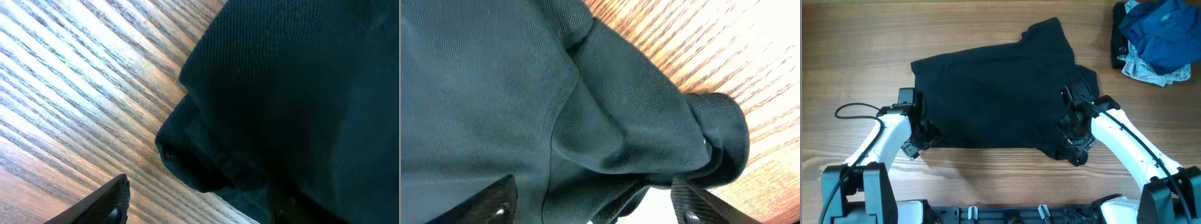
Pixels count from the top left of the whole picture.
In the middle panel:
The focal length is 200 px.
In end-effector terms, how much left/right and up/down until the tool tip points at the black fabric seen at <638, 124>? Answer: 2.4cm right, 1.1cm up
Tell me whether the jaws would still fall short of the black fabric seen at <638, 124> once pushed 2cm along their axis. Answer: Yes
